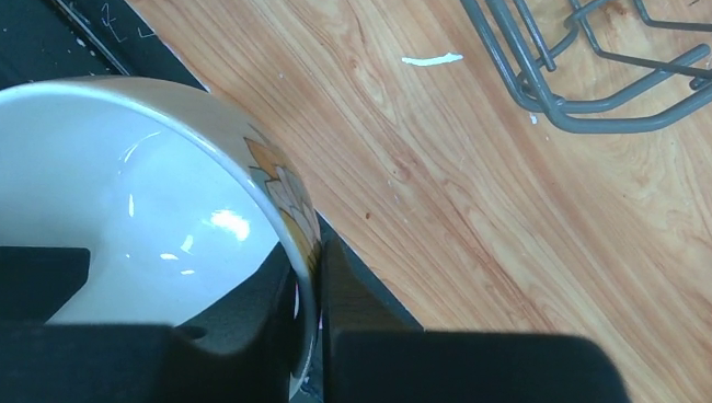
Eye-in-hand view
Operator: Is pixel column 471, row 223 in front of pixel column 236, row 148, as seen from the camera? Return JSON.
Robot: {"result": false}
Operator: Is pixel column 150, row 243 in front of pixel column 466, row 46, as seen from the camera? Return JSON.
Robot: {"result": true}
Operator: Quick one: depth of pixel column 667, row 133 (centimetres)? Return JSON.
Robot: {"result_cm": 29.2}
